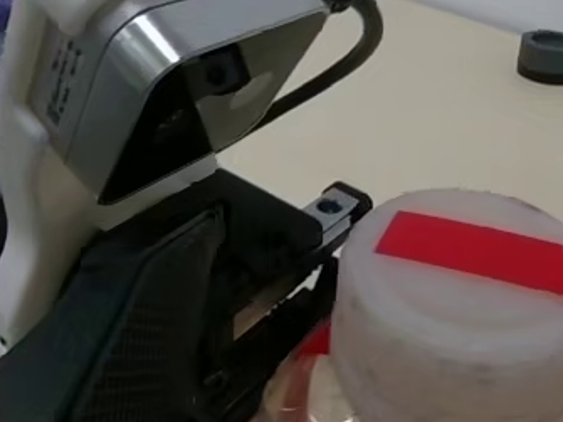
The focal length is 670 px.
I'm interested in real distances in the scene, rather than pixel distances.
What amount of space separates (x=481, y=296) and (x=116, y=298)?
0.05 meters

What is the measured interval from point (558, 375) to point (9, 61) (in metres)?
0.11

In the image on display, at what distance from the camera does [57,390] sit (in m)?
0.07

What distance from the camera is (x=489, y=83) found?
0.61m

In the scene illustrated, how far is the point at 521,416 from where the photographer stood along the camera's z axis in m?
0.09

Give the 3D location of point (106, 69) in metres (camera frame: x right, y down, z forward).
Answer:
(-0.028, -0.023, 0.109)

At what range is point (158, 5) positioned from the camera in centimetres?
10.8

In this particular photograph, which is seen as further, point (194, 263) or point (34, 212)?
point (34, 212)

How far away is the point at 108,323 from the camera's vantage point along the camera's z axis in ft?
0.24

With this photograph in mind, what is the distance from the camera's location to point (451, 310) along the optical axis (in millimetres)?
95

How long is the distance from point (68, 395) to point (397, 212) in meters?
0.07

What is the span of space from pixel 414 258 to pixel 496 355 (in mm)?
21

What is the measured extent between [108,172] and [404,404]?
0.07m

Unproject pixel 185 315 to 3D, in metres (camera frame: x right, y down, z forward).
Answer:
(-0.012, 0.014, 0.091)

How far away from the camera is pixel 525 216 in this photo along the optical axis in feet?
0.36

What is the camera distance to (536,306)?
94 mm

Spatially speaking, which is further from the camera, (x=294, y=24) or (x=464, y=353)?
(x=294, y=24)

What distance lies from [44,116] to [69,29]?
0.02 meters

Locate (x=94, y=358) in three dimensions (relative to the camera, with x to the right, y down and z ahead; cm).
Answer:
(-1.8, 1.4, 6.8)

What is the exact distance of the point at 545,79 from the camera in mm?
606
